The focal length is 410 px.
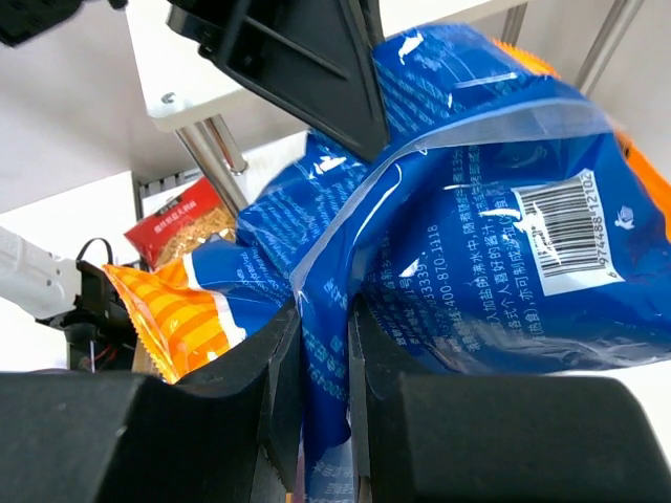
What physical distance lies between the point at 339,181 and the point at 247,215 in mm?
44

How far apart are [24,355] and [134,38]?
1.717ft

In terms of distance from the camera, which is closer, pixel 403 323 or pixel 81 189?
pixel 403 323

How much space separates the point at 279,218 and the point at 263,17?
8.4 cm

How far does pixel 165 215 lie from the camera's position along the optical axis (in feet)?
2.14

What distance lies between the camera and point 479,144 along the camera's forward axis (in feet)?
0.42

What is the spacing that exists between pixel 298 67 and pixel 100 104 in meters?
0.59

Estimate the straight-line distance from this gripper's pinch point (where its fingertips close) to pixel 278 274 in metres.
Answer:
0.03

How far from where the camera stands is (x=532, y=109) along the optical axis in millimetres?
127

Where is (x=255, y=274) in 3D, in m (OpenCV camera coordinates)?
(-0.038, 0.011, 0.176)

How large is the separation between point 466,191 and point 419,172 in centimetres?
2.0

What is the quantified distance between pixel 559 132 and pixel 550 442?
0.400 ft

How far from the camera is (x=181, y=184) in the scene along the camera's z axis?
75.6 cm

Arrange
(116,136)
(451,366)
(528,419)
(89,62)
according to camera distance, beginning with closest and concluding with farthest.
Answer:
(528,419) → (451,366) → (89,62) → (116,136)

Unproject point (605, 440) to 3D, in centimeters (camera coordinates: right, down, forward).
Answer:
(2.0, 1.4, 3.1)

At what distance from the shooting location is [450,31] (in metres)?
0.16

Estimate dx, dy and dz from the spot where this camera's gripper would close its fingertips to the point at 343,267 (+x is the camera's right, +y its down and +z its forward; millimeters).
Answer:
(5, -13, -29)

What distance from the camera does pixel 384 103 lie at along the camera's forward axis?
0.16m

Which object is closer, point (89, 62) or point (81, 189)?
point (89, 62)

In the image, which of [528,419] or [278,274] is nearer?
[528,419]

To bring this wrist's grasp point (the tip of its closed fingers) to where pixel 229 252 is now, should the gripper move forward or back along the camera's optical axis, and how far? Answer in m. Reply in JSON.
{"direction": "forward", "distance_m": 0.038}

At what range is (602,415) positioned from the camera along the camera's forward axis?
0.104ft

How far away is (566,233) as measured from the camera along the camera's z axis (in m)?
0.13

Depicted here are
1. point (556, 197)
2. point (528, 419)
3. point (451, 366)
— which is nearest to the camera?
point (528, 419)

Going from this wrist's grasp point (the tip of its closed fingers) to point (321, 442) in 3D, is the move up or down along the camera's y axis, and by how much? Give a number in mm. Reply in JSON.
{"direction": "down", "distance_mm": 36}

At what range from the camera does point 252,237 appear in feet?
0.59

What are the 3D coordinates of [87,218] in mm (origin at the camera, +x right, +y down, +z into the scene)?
(-450, -52, 713)
